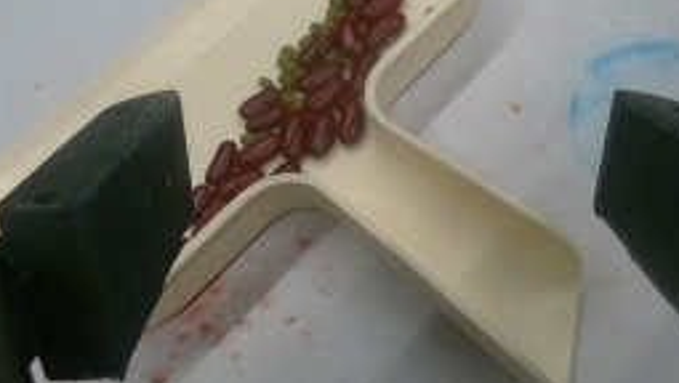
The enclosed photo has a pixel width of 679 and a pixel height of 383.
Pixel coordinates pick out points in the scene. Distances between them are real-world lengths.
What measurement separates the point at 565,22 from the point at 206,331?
13.4 cm

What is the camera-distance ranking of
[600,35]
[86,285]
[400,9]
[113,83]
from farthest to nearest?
[113,83] > [400,9] > [600,35] > [86,285]

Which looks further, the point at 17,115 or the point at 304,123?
the point at 17,115

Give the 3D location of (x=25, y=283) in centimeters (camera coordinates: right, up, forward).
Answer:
(-3.9, -1.1, 7.4)

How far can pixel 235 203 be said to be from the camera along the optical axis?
0.494 ft

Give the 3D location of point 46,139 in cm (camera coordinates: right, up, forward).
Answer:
(-10.3, 1.8, 20.6)

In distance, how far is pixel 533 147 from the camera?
151mm

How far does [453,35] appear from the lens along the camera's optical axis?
0.171 metres

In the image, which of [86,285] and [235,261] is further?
[235,261]

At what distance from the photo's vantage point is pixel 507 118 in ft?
0.516

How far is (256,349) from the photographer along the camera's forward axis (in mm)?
148

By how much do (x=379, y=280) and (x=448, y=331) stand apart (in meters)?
0.022

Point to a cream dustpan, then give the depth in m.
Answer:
(390, 171), 0.161 m

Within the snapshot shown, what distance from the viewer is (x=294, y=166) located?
168 millimetres

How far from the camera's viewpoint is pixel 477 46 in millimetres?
171

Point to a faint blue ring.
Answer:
(653, 78)

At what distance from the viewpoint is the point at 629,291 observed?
0.128 m

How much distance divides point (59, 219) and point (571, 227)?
0.112m

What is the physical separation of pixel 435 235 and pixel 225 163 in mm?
67
